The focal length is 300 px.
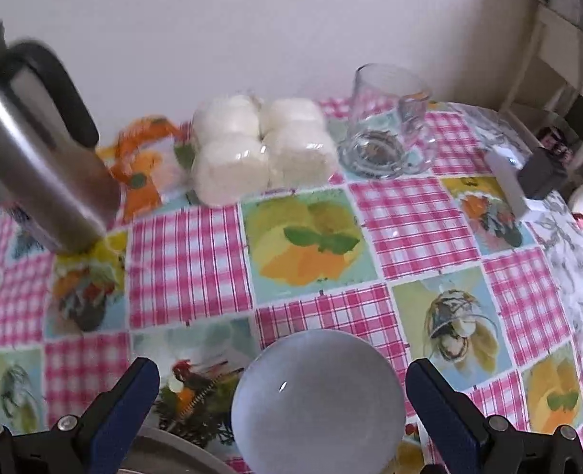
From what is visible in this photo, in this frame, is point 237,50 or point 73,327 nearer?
point 73,327

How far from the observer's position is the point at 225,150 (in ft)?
0.83

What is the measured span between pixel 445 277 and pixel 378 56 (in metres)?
0.35

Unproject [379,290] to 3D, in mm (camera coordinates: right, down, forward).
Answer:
(81, 47, 255)

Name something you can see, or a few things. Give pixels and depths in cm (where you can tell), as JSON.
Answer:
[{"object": "glass mug", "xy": [387, 123]}, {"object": "steel kettle", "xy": [33, 149]}, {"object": "white bowl", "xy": [319, 415], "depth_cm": 17.8}]

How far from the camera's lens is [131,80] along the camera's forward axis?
323mm

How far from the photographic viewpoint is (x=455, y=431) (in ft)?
0.21

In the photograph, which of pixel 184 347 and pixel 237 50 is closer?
pixel 184 347

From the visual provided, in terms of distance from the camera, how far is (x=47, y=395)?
0.19 metres

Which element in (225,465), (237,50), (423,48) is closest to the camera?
(225,465)

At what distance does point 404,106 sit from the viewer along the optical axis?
0.797 ft

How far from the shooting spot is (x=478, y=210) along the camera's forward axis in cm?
30.8

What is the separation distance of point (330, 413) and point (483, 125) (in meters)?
0.51

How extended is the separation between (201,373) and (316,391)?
99 mm

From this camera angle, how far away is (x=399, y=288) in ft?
0.84

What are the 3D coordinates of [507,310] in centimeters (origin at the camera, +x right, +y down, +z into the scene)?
(23.0, 6.8, 24.3)

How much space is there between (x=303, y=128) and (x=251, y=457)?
0.28 m

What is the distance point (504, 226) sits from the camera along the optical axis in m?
0.30
